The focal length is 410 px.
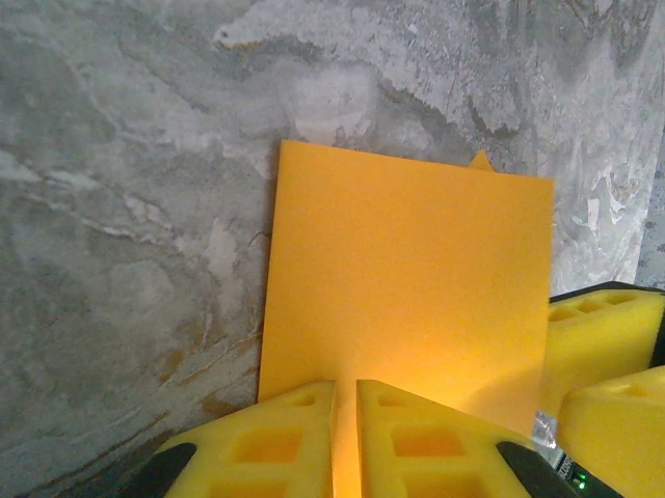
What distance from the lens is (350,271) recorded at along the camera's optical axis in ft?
0.293

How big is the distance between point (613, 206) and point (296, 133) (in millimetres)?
301

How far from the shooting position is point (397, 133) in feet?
0.319

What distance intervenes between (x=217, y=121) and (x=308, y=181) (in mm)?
20

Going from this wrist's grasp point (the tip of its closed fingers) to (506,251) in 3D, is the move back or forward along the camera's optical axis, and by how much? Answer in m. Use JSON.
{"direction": "forward", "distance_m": 0.026}

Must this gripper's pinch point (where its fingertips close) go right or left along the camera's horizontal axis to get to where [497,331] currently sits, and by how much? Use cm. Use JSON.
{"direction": "right", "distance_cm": 4.6}

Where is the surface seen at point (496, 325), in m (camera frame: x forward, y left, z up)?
(0.121, -0.047, -0.022)

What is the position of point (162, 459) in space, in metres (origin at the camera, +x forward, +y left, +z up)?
(0.060, 0.026, -0.031)

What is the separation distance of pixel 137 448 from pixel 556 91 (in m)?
0.188

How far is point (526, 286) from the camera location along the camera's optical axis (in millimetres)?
123

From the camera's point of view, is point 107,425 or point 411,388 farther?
point 411,388

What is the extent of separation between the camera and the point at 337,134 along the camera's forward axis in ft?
0.273

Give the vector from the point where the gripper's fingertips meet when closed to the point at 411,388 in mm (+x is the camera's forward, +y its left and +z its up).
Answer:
(14, -18, -2)

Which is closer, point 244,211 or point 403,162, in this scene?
point 244,211

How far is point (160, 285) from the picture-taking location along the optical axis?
6.3 cm

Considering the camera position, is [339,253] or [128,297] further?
[339,253]

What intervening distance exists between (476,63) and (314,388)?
0.100m

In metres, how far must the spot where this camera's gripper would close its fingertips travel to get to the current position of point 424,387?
0.027

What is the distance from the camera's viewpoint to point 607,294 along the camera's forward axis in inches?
5.86

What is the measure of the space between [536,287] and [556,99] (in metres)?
0.093

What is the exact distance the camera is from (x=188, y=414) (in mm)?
70

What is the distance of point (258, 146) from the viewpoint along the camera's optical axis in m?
0.070

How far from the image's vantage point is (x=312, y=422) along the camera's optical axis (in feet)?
0.231

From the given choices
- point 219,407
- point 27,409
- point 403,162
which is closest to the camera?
point 27,409

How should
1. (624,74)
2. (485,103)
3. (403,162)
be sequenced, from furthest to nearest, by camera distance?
(624,74) > (485,103) > (403,162)

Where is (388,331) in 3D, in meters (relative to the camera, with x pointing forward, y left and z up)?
(0.100, -0.012, -0.020)

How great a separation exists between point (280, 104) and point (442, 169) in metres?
0.051
